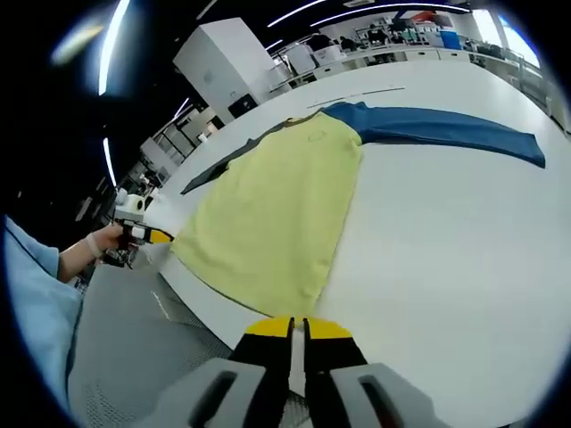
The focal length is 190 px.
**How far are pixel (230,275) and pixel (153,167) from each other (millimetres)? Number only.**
6227

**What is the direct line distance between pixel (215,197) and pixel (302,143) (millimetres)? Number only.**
206

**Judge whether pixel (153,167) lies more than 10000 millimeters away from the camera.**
No.

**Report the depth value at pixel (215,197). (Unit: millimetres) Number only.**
363

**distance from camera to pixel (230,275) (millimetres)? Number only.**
197

